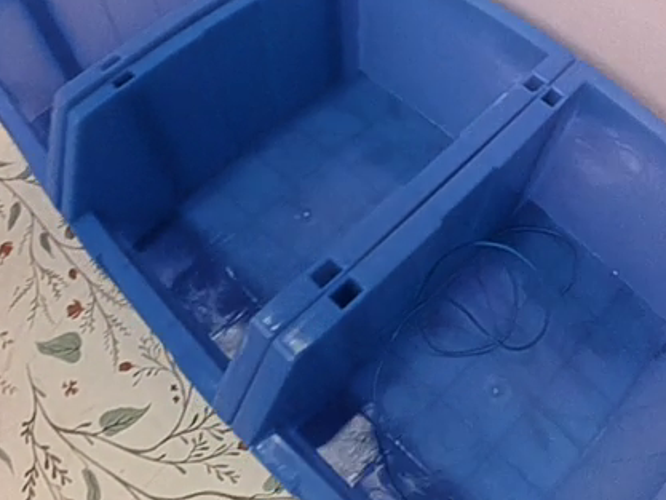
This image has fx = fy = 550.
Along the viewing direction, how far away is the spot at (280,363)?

I'd estimate 0.185 m.

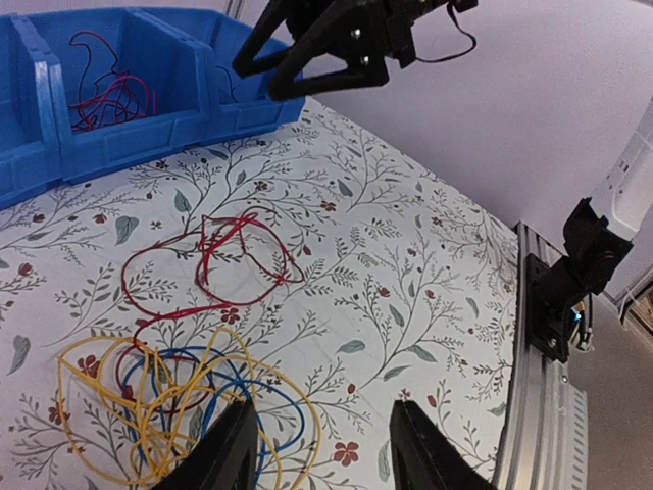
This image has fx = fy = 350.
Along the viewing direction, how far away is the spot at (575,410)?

I'd estimate 0.286 m.

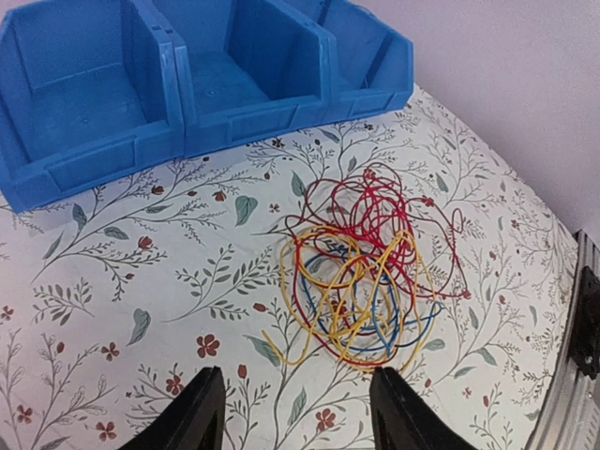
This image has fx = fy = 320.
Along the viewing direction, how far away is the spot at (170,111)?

I'd estimate 0.218 m.

